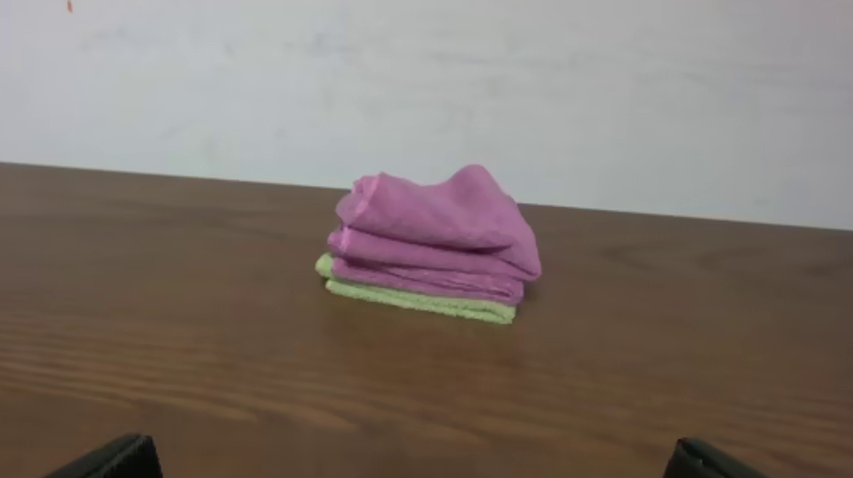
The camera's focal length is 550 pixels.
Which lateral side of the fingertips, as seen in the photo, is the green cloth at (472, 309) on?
right

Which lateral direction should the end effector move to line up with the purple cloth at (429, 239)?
right

